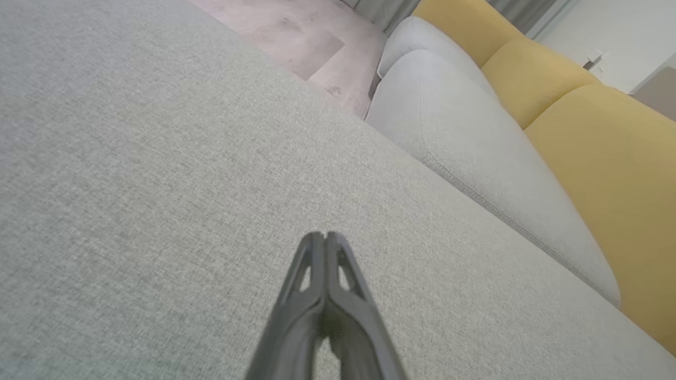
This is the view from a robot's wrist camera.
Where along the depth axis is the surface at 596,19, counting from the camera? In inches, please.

92.1 inches

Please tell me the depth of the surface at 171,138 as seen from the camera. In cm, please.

20.5 centimeters

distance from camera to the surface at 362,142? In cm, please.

36.2 centimeters

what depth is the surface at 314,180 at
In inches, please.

10.1 inches

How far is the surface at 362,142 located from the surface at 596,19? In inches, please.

107.2 inches

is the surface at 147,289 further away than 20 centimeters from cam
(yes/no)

no

